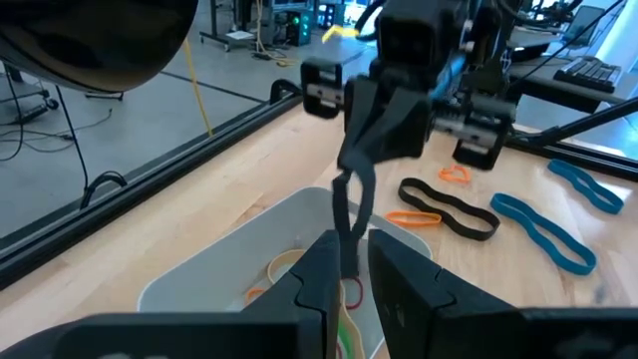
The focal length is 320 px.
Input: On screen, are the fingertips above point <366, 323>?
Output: Yep.
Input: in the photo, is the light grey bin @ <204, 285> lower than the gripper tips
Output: Yep.
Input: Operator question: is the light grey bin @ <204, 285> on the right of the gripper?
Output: nope
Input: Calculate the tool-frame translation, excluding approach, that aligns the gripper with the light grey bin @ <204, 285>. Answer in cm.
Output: The gripper should go 10.2 centimeters to the left and 10.6 centimeters down.
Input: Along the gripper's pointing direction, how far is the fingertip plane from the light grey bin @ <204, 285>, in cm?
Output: It's 11.2 centimeters.
